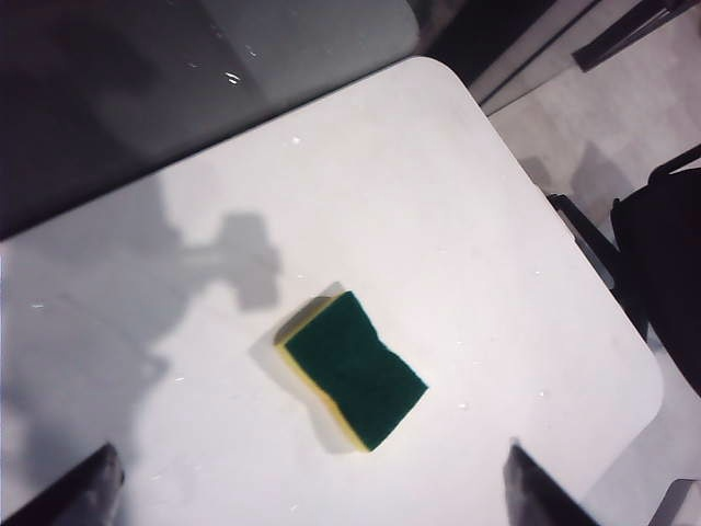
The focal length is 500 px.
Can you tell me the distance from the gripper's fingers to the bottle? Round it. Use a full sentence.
I don't see a bottle.
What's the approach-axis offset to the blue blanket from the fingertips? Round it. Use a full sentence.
No blue blanket in view, so I can't say.
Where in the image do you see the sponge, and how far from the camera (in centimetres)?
353,369, 38 centimeters
